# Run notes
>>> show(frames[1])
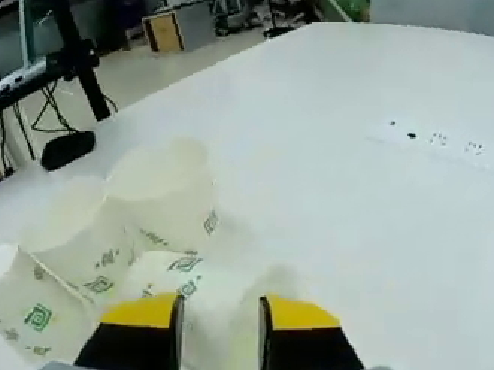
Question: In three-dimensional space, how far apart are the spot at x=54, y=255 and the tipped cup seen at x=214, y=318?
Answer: approximately 10.9 centimetres

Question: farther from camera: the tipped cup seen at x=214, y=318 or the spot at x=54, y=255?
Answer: the spot at x=54, y=255

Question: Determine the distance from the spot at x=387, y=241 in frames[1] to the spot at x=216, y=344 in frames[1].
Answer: approximately 15.5 centimetres

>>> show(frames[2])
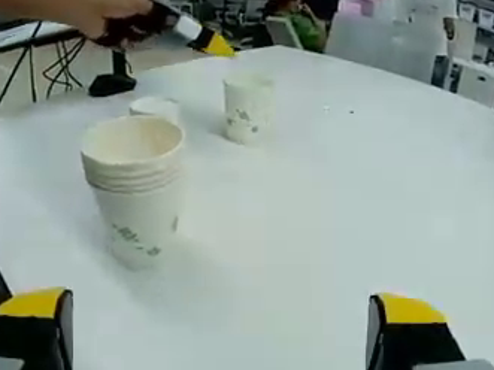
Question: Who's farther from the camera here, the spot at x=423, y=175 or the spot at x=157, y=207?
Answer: the spot at x=423, y=175

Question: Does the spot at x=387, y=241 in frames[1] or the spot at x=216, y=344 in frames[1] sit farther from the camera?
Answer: the spot at x=387, y=241 in frames[1]

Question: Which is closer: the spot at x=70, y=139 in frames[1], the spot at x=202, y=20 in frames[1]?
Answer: the spot at x=70, y=139 in frames[1]

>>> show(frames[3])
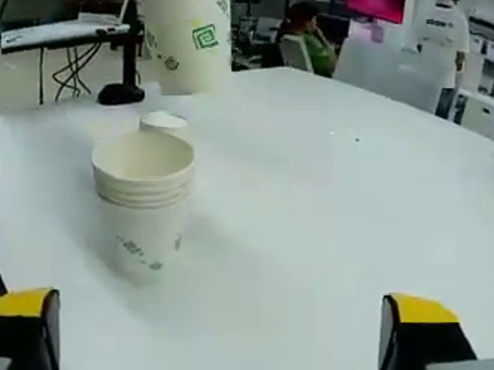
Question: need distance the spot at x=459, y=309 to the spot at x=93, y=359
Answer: approximately 32.1 centimetres

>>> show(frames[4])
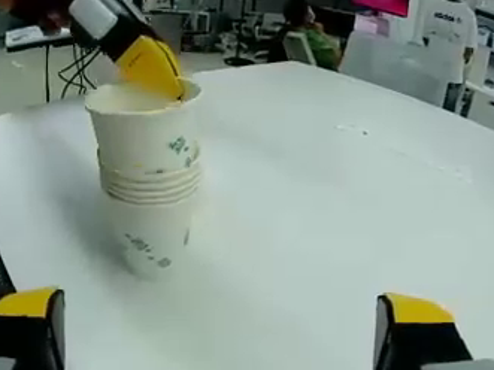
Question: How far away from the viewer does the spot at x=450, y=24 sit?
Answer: approximately 170.8 centimetres

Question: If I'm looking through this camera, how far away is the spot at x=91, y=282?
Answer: approximately 22.3 centimetres

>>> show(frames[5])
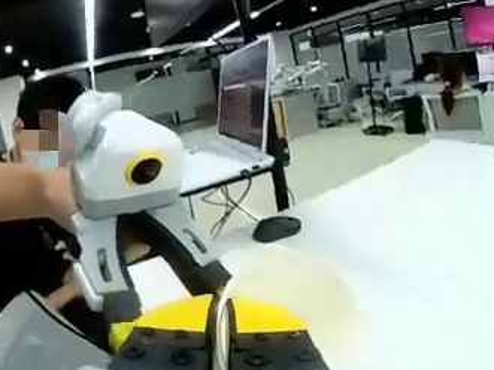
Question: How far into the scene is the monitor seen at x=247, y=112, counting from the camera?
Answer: approximately 67.2 centimetres

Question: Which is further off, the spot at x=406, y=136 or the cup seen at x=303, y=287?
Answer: the spot at x=406, y=136

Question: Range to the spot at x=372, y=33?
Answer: approximately 467.2 centimetres

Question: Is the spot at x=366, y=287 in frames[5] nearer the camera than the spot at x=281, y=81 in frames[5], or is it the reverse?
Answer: the spot at x=366, y=287 in frames[5]

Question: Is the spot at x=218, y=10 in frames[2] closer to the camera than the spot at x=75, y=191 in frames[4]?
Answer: no

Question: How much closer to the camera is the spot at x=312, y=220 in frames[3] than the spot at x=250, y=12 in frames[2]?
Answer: 422.1 centimetres

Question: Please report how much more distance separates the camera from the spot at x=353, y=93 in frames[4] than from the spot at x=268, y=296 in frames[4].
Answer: approximately 66.8 centimetres

